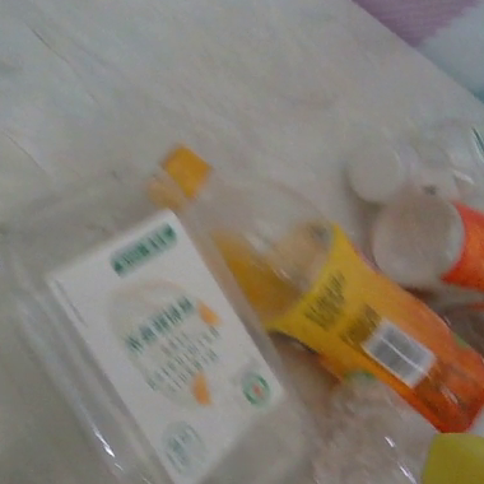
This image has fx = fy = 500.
Input: Is the yellow-orange bottle small enough across to fit a 4 centimetres opening?
Output: nope
